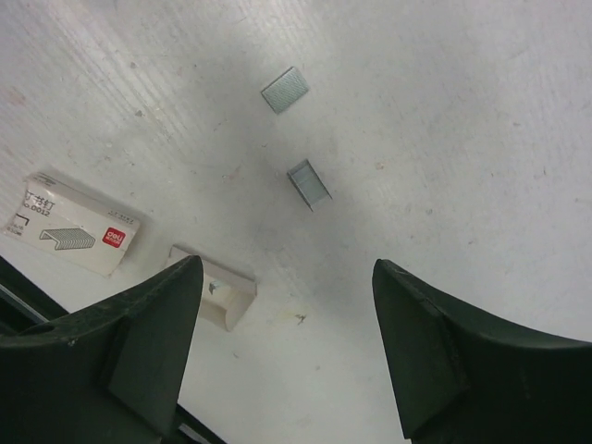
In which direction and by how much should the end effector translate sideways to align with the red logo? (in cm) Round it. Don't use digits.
eight centimetres to the left
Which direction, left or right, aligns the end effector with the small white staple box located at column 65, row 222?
left
